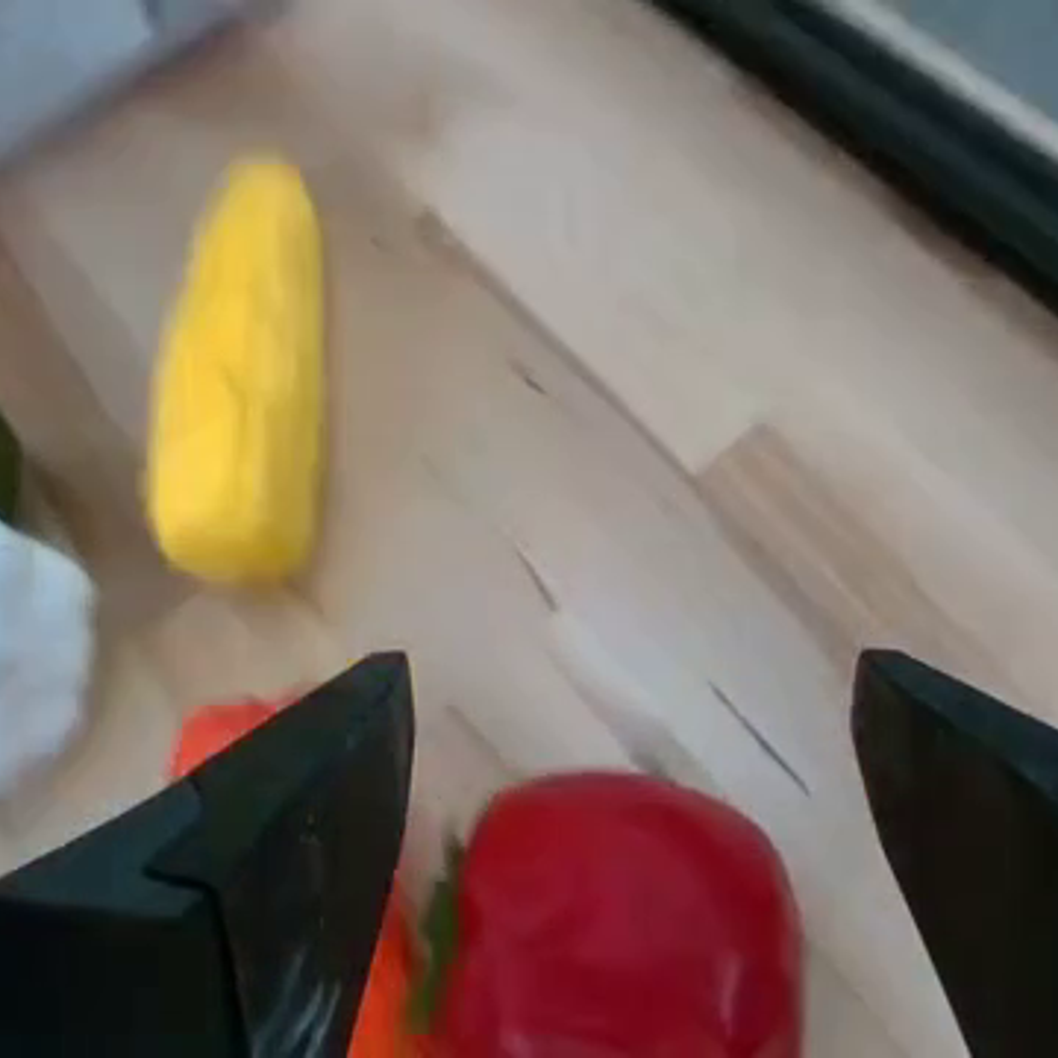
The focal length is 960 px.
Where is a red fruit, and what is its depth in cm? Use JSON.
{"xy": [630, 936], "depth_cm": 14.0}
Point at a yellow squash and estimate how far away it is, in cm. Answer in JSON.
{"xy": [236, 424], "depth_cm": 21.2}
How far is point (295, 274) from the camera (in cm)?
24.2
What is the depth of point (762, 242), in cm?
25.3
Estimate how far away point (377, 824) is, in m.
0.089
